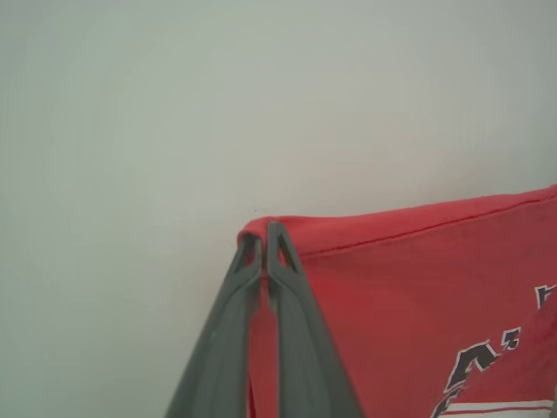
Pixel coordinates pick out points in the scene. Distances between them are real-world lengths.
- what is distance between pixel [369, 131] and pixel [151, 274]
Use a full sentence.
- The distance of pixel [369, 131] from pixel [151, 274] is about 8.4 inches.
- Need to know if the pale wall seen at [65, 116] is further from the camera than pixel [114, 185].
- Nope.
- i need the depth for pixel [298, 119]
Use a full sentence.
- The distance from the camera to pixel [298, 119] is 8.5 inches.
